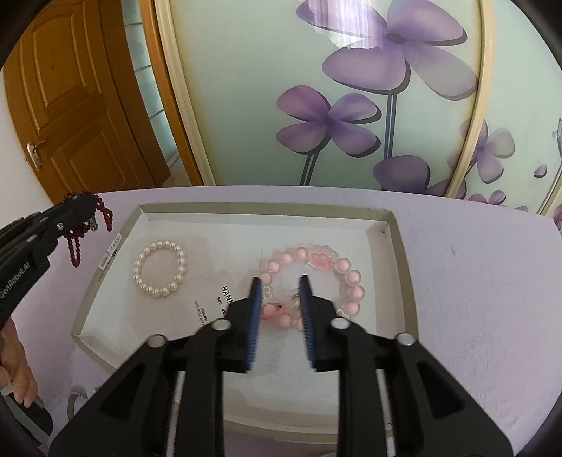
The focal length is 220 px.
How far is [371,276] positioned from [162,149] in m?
2.14

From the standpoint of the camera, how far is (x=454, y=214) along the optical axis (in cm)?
21.1

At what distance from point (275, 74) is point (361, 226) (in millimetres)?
437

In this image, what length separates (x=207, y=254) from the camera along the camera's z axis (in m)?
0.20

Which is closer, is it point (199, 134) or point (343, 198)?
point (343, 198)

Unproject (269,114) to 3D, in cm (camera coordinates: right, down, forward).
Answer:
(-2.9, -29.6, 51.0)

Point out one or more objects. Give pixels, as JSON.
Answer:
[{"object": "lilac table", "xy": [474, 281]}]

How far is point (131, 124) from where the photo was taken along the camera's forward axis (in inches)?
47.25

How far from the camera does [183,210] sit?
0.23 meters

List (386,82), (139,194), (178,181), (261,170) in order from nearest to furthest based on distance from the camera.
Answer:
(139,194), (386,82), (261,170), (178,181)

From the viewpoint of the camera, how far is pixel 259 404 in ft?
0.38

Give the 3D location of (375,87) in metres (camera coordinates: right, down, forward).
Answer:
(0.228, -0.338, 0.403)

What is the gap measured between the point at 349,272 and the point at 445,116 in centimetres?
55.9

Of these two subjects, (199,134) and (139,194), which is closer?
(139,194)

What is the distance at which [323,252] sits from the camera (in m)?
0.18

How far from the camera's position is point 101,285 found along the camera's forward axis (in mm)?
174

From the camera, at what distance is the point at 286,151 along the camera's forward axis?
0.59 m

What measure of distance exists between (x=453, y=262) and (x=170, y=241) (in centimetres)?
30.4
